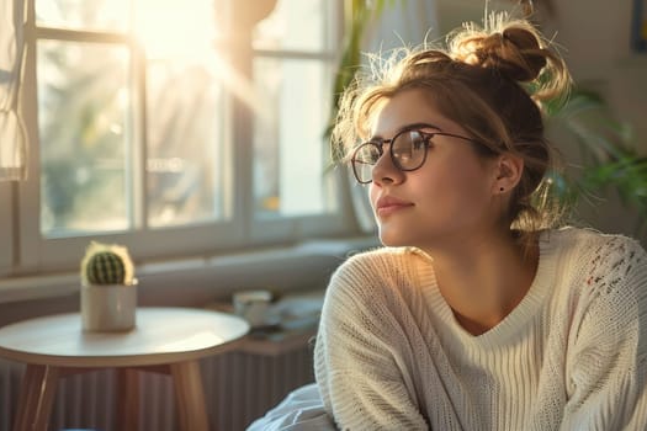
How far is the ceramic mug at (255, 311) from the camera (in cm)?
247.1
